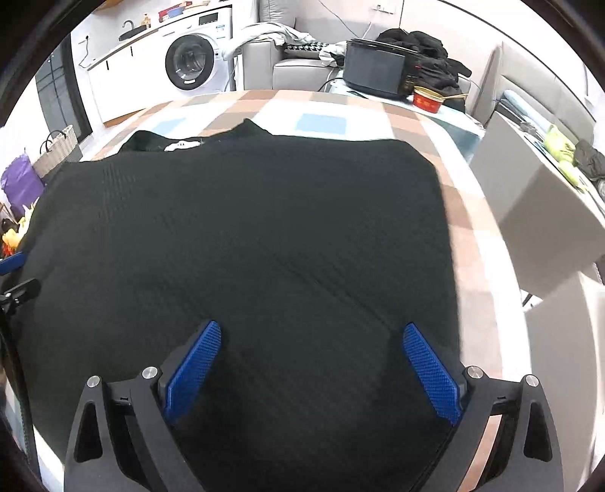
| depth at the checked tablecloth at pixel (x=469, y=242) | 16.2 centimetres. |
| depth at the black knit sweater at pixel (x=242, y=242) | 13.3 centimetres. |
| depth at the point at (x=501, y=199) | 40.5 centimetres. |
